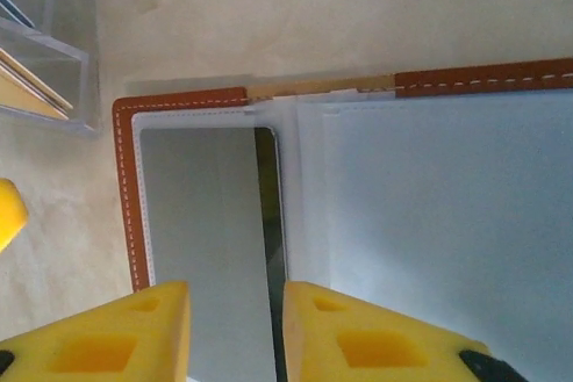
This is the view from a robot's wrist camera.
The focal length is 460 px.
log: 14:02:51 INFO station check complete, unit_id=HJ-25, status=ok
Approach-axis distance from fingertips to the point at pixel (200, 232), please. Use cm.
Answer: 4.5 centimeters
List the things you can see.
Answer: Open brown-edged holder with plastic sleeves, shiny grey card-like panel, clear plastic tray, yellow object at the left edge, yellow gripper fingers
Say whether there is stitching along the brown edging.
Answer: Yes, light stitching
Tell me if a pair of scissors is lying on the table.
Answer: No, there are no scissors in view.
how far sideways is the point at pixel (200, 232) from the tool tip
Use cm.
Answer: 1.1 centimeters to the left
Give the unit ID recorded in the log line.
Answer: HJ-25
In order to align with the open card holder at pixel (128, 196), should the arm translate left or right?
Answer: Left
